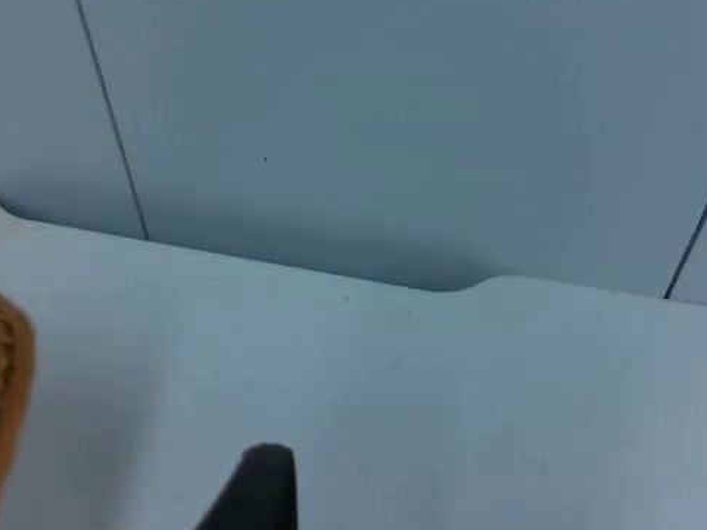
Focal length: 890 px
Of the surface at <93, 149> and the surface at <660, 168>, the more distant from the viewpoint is the surface at <93, 149>.
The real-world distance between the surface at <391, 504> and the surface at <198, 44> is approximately 0.310 m.
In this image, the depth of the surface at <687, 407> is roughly 0.602 m.
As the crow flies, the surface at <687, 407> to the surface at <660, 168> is 0.163 m.
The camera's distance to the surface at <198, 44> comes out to 0.562 m.
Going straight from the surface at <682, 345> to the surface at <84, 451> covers 0.411 m.
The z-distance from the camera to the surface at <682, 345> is 0.635 m.
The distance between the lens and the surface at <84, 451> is 0.577 m.
